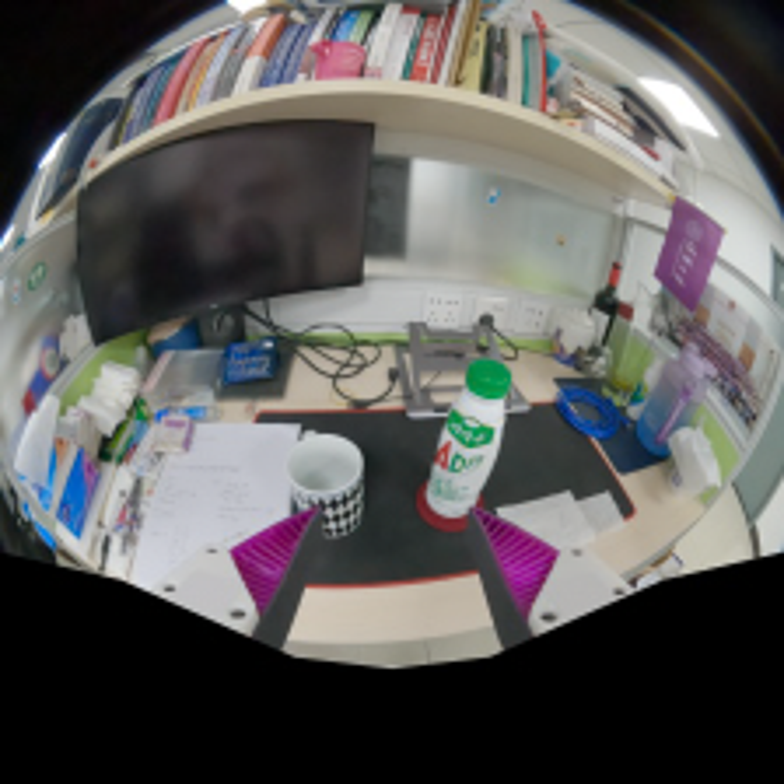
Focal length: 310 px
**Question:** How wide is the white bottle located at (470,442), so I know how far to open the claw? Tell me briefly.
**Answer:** Close to 5.4 centimeters.

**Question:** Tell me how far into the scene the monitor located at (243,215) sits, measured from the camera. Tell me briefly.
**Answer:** 38.4 centimeters.

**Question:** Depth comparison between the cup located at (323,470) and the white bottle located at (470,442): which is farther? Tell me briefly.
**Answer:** The more distant is the cup.

